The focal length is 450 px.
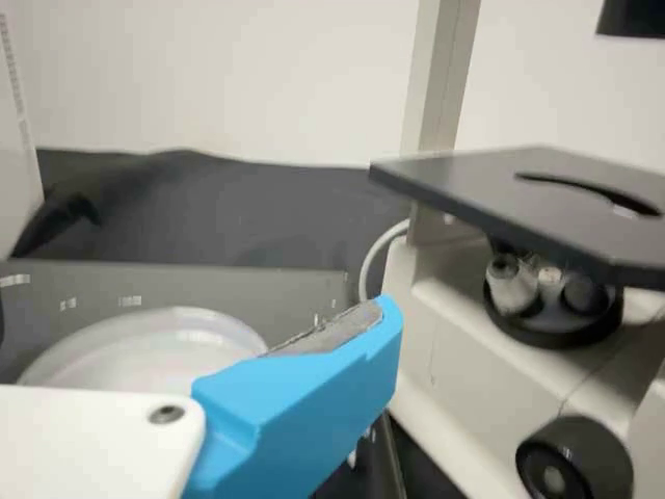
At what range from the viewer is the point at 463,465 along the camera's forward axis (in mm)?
289

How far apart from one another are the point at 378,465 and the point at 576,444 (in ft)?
0.352

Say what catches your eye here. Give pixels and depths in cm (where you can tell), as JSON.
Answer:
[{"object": "dish", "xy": [136, 348]}, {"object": "black microscope stage", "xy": [540, 208], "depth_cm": 22.2}]

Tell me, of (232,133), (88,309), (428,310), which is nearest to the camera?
(88,309)

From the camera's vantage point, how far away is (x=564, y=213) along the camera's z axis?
0.217m

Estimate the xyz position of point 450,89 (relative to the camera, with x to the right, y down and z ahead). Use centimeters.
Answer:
(8.8, -11.8, 34.0)

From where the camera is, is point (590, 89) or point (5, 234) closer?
point (5, 234)

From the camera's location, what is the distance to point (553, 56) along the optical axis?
86.1 centimetres

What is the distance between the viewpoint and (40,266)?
0.248 meters

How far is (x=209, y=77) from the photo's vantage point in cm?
98.4

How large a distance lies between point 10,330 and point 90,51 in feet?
3.209

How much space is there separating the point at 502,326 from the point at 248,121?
86.7 centimetres

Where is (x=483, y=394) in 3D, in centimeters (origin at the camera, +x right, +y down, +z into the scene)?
(9.2, 9.0, 27.9)

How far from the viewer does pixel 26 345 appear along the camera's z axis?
19.0cm

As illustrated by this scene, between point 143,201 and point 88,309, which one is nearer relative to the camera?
point 88,309

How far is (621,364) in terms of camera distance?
0.240 m

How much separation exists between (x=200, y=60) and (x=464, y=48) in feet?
2.579

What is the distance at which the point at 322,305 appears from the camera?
236mm
